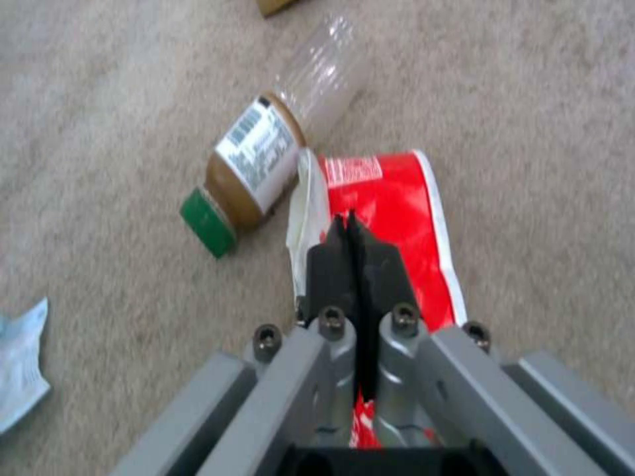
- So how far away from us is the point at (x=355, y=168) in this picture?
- 20.3 centimeters
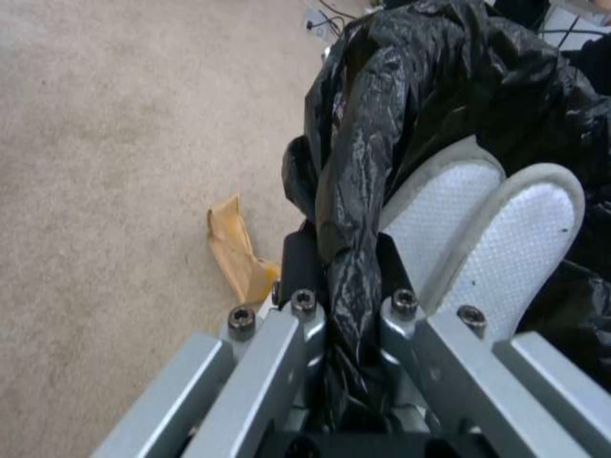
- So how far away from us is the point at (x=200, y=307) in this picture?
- 55.1 centimeters
